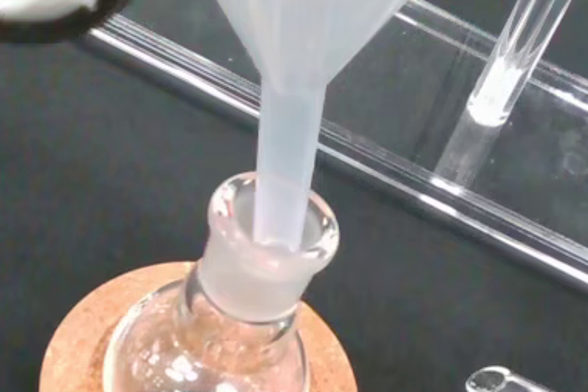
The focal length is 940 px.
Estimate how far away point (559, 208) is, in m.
0.338
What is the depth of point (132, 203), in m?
0.296
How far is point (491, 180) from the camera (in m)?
0.338
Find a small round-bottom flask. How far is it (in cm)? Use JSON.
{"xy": [206, 366], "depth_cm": 21.0}
